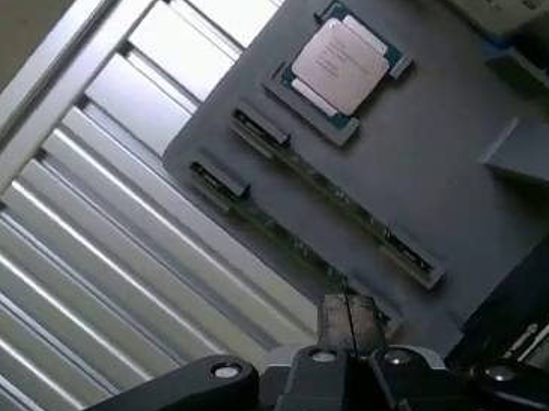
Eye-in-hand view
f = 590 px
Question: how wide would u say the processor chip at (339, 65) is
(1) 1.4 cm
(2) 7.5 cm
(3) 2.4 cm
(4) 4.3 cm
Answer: (4) 4.3 cm

